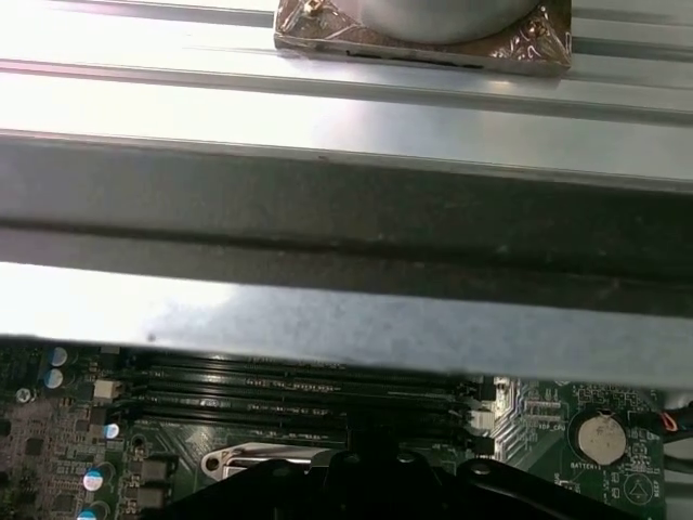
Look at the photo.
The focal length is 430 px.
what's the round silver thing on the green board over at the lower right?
it's a coin cell battery sitting in its holder on the circuit board.
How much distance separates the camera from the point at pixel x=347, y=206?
Approx. 3.9 centimeters.
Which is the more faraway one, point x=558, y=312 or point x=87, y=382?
Point x=87, y=382.
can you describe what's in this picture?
a close-up view with shiny metal bars running across the frame, a green computer motherboard with long black slots below them, dark gripper parts at the bottom edge, and a brownish block with a round grey piece at the top.
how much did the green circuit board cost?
can't tell that from the photo
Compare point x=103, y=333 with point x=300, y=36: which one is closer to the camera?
Point x=103, y=333.
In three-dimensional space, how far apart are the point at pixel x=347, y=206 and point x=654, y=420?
Approx. 20.8 centimeters.
